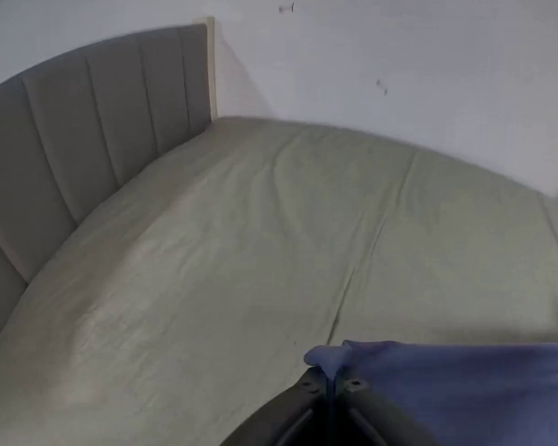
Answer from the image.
The spot at pixel (197, 394) appears at a camera distance of 24 centimetres.
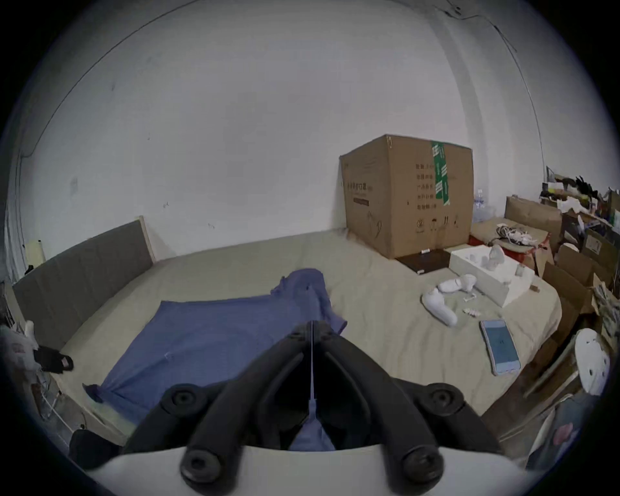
The spot at pixel (252, 100) appears at a camera distance of 92 centimetres.
